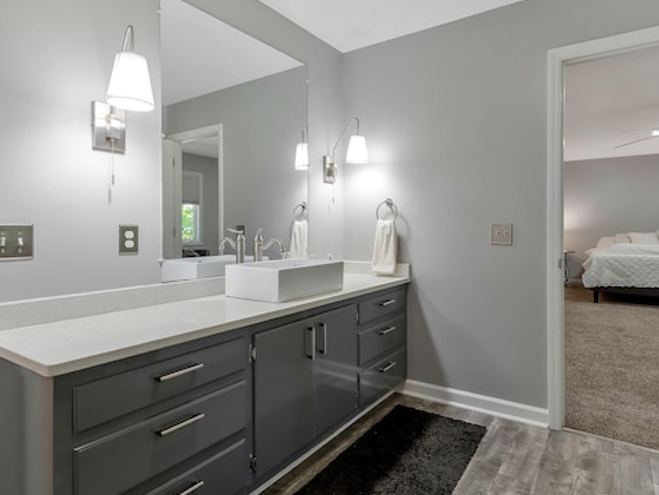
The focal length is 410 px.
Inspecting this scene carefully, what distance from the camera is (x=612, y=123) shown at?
16.5 feet

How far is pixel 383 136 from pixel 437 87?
1.57 ft

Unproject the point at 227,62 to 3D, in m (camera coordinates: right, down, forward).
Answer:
(-0.54, -1.00, 2.24)

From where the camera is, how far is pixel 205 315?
1.63 metres

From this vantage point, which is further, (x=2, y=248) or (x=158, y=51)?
(x=158, y=51)

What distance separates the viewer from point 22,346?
1.29 m

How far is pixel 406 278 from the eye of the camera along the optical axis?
269cm

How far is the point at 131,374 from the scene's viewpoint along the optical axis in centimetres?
128

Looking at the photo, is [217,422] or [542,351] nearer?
[217,422]

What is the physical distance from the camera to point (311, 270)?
79.9 inches

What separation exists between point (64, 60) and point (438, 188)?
1.98 m

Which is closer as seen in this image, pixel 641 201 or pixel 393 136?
pixel 393 136

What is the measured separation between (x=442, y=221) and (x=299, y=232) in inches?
36.9

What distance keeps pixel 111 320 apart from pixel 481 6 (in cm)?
250

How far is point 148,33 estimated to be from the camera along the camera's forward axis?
185 cm

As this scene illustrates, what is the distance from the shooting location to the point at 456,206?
251 cm

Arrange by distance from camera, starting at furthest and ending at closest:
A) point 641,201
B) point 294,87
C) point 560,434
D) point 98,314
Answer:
point 641,201, point 294,87, point 560,434, point 98,314

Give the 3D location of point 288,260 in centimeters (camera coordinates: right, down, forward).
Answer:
(-25, 8, 258)

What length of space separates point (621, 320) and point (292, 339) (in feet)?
15.0

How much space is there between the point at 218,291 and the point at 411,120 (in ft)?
5.32

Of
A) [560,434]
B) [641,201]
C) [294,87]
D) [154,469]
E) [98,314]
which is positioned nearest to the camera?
[154,469]

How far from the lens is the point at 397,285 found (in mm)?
2600

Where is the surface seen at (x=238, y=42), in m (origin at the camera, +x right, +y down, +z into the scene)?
(-0.49, -1.13, 2.26)
